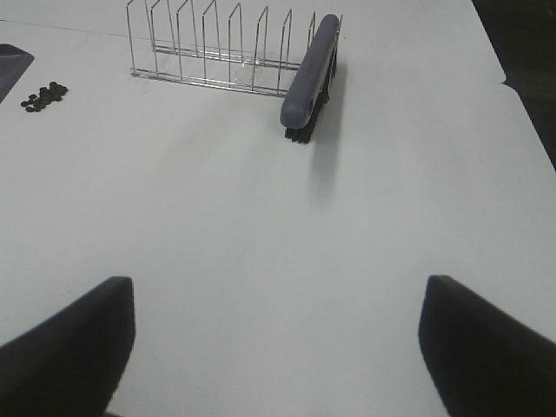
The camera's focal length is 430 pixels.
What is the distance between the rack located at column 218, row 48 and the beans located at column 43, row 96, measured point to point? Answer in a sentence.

The distance from the rack located at column 218, row 48 to the beans located at column 43, row 96 is 10.9 inches.

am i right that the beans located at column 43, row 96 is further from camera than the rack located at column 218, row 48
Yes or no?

no

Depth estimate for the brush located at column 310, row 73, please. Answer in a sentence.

The photo places the brush located at column 310, row 73 at a depth of 18.1 inches.

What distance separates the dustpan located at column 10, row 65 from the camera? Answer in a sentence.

The range from the camera to the dustpan located at column 10, row 65 is 25.1 inches.

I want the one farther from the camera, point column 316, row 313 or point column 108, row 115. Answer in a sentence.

From the camera's viewpoint, the farther of point column 316, row 313 and point column 108, row 115 is point column 108, row 115.

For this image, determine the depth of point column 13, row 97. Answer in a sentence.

Point column 13, row 97 has a depth from the camera of 23.2 inches.

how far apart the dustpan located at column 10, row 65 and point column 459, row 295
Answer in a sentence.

Between the dustpan located at column 10, row 65 and point column 459, row 295, the distance is 28.2 inches.

